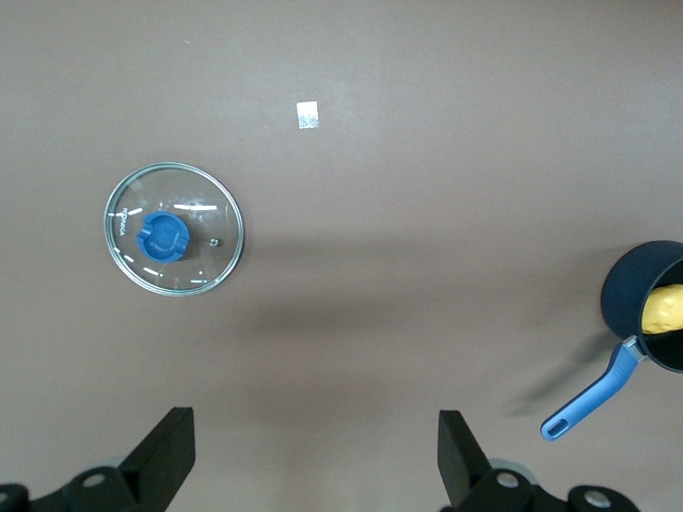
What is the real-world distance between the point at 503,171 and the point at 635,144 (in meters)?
0.18

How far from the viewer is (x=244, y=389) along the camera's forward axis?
1.970ft

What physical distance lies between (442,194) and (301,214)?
0.19 m

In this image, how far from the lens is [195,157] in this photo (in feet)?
1.70

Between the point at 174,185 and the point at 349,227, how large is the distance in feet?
0.76

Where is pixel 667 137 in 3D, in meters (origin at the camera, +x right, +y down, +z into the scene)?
(0.432, -0.166, 0.549)

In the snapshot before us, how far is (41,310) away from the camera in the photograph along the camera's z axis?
55.3 cm

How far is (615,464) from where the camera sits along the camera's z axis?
26.60 inches

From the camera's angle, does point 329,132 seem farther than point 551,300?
No

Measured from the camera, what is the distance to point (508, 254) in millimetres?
575

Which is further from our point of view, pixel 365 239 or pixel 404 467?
pixel 404 467

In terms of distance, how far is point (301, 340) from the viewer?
587 millimetres

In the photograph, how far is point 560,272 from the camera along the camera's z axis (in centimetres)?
58.7

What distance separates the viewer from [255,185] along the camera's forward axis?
53.1 cm

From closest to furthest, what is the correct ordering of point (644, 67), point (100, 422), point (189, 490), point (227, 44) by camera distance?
1. point (227, 44)
2. point (644, 67)
3. point (100, 422)
4. point (189, 490)

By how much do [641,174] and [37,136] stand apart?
30.83 inches

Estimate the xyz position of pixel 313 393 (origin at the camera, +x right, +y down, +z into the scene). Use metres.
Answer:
(-0.047, 0.195, 0.608)

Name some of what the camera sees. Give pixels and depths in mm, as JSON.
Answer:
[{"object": "pot", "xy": [624, 304], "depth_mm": 543}, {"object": "lid", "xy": [173, 228], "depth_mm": 506}]
